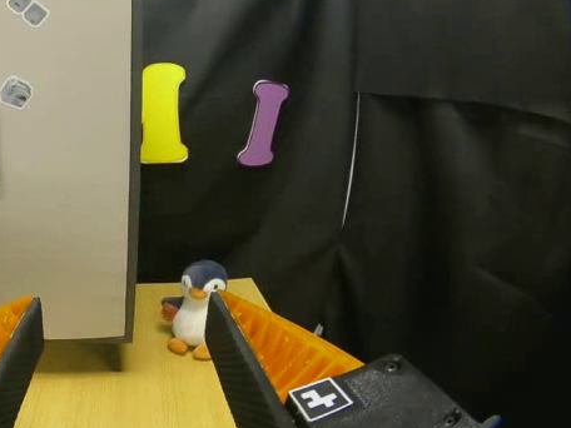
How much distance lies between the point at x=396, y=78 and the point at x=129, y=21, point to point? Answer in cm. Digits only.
88.5
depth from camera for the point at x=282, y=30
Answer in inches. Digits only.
39.6
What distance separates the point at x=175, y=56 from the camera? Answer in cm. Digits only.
89.2
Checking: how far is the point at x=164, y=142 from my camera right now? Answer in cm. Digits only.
97.1
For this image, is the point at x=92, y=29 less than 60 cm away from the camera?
Yes.
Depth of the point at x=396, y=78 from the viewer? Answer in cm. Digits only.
105.6
